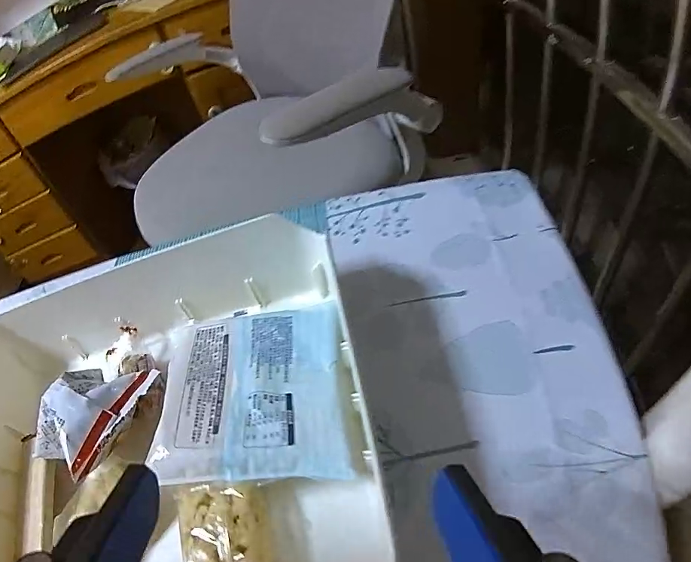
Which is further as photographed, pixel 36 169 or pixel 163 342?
pixel 36 169

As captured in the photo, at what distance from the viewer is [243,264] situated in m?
0.337

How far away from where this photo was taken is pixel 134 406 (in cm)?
28.3

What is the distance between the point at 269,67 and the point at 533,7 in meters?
0.530

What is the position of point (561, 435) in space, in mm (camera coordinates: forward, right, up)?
(271, 147, -97)

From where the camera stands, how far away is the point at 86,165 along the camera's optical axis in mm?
1324

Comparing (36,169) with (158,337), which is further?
(36,169)

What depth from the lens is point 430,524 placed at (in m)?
0.251

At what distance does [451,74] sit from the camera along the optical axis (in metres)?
0.823

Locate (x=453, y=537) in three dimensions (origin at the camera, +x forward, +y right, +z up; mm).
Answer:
(95, 27, -59)

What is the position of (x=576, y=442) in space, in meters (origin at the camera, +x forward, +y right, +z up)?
(0.266, 0.157, -0.100)

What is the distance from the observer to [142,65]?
2.679ft

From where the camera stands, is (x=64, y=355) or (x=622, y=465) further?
(x=64, y=355)

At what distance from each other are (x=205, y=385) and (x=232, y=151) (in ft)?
2.226

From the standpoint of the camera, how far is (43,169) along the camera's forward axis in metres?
1.091

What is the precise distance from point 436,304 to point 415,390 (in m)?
0.073

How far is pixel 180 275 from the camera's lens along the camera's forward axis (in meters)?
0.332

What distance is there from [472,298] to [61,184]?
50.80 inches

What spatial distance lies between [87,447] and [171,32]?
971 millimetres

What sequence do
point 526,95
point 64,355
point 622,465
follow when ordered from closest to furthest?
point 622,465 → point 64,355 → point 526,95

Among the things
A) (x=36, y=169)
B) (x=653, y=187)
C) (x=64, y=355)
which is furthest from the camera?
(x=36, y=169)

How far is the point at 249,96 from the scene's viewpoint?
1068 mm

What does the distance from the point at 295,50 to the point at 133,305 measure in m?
0.625
